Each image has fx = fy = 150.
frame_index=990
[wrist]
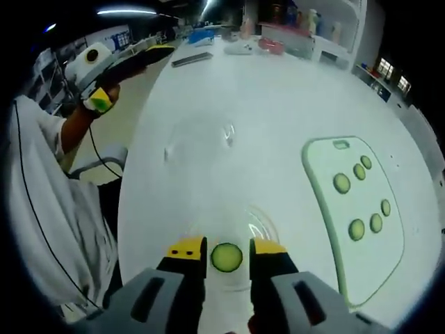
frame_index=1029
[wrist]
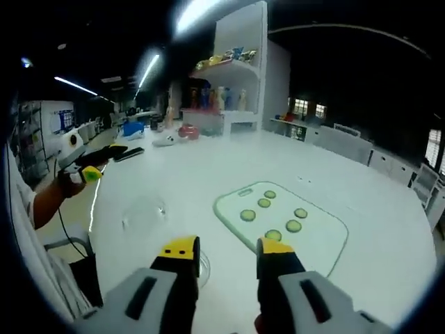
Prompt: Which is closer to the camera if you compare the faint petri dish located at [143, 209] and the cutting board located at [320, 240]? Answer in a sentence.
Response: The closer one is the cutting board.

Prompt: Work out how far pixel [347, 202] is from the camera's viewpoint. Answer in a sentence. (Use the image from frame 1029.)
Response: The camera is 32.3 centimetres from pixel [347, 202].

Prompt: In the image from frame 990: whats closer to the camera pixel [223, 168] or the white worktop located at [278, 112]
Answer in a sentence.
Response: Pixel [223, 168] is the nearer one.

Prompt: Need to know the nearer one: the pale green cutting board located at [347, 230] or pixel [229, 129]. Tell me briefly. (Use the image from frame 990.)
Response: Going with the pale green cutting board located at [347, 230].

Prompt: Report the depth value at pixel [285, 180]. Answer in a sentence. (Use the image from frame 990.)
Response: Its depth is about 17.9 centimetres.

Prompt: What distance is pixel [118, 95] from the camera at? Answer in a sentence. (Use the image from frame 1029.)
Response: Pixel [118, 95] sits about 417.9 centimetres away.

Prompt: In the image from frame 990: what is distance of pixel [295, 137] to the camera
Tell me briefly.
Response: Estimated at 22.0 centimetres.

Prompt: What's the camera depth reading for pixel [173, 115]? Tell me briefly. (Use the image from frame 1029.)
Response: Roughly 119.9 centimetres from the viewpoint.

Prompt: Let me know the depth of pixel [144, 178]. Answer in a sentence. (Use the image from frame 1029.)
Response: It's roughly 40.4 centimetres from the lens.

